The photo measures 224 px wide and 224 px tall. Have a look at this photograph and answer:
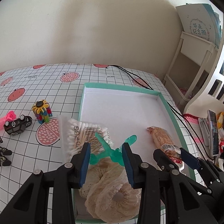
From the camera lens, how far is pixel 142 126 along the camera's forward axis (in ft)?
0.78

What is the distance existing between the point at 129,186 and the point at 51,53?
575 millimetres

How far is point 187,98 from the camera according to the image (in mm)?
364

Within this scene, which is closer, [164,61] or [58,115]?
[58,115]

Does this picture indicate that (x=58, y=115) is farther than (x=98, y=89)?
No

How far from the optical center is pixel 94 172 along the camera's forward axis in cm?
12.4

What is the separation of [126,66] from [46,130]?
461 millimetres

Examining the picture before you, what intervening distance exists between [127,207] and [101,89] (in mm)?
269

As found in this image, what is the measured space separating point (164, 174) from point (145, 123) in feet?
0.61

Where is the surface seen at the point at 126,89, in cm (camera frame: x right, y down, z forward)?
(4.1, -6.3, 29.5)

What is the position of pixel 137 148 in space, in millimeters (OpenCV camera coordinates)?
(52, 71, 199)

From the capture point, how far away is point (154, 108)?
29.0 centimetres

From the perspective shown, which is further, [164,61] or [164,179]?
[164,61]

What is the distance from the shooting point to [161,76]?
1.761ft

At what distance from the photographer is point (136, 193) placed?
0.11 m

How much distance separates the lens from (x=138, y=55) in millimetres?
457

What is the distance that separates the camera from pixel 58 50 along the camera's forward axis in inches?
15.63
